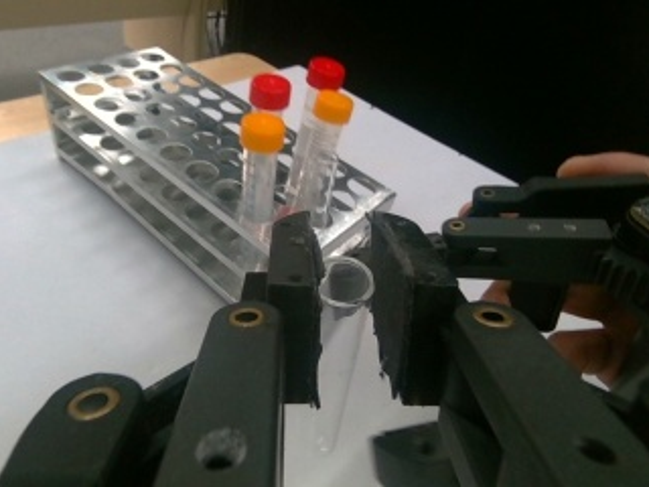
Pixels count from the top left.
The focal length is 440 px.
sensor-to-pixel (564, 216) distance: 16 centimeters
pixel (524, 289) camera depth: 17 centimeters
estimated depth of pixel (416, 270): 8 centimeters
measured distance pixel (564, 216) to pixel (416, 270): 10 centimeters
